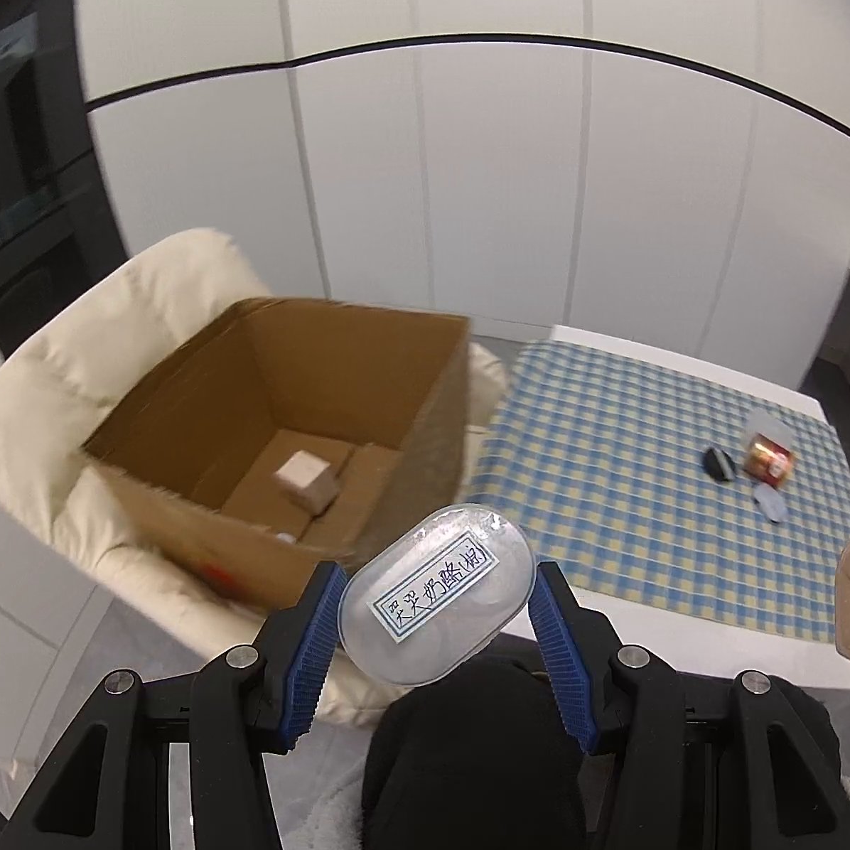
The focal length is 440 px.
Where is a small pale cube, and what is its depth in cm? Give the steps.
Location: (303, 473)
Endpoints: (288, 459), (332, 500)
Size in the image = sqrt((332 - 288)**2 + (500 - 459)**2) = 60 px
Real size ~ 7.2 cm
Distance = focal length * real size / size in the image = 440 * 7.2 / 60 = 52.8 cm
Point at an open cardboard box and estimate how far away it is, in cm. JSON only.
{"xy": [288, 402], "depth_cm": 56.8}
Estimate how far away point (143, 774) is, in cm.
4.6
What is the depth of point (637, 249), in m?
1.060
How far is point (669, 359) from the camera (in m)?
0.642
